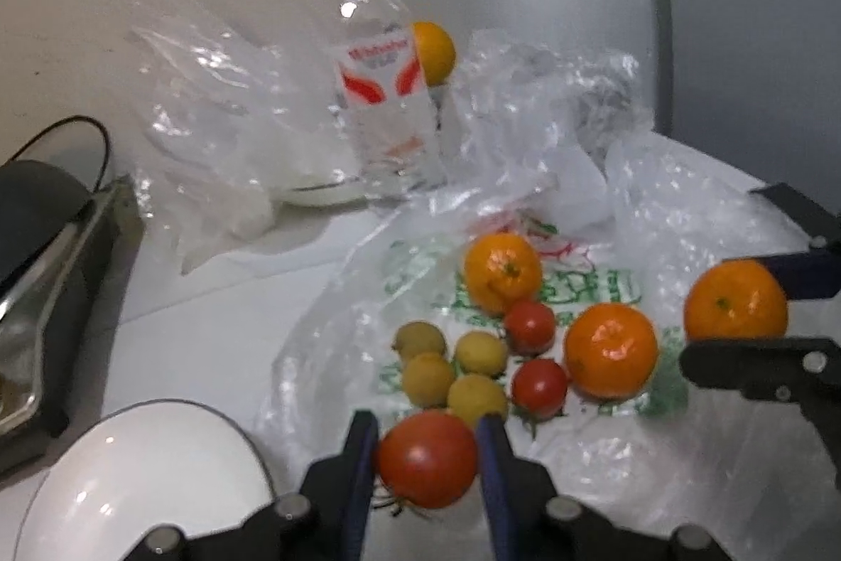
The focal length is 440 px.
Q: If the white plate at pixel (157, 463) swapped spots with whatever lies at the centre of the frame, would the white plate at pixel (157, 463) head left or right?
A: right
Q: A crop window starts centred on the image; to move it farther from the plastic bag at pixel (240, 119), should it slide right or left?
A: right
